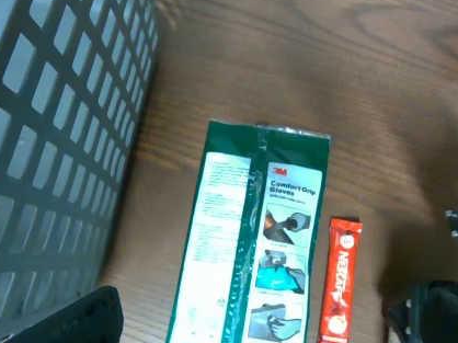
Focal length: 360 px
**If the long green glove package slid steadily rightward across the picture while the orange packet at (350, 230) stayed put, would their side-to-side gap shrink at first?**
Yes

**From the camera's spot, on which side of the long green glove package should I tell someone to look for the orange packet at (350, 230), right or left?**
Right

**Which side of the photo, bottom or top, should a crop start from so that the long green glove package disappears before the orange packet at (350, 230)?**
Bottom

